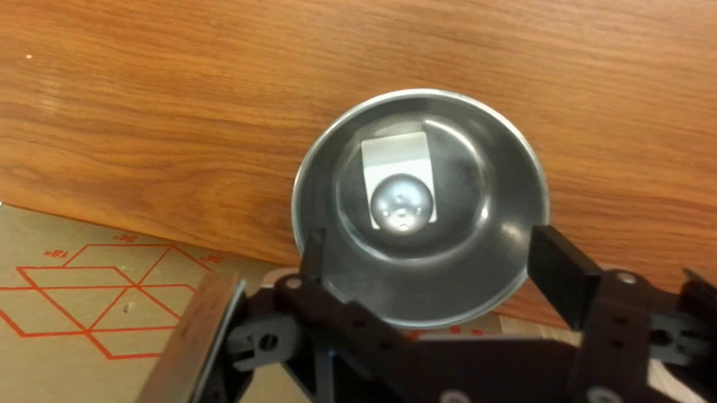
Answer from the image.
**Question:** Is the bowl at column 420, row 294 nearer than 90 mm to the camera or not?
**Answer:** no

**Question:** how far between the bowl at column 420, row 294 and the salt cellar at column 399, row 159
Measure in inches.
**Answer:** About 2.9 in.

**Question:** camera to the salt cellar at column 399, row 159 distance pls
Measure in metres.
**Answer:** Estimated at 0.224 m.

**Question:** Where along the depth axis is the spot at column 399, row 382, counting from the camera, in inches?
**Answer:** It's about 2.9 in away.

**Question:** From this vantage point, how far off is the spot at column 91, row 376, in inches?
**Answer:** 8.3 in from the camera.

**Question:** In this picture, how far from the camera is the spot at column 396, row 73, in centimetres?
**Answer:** Somewhere near 22.3 cm.

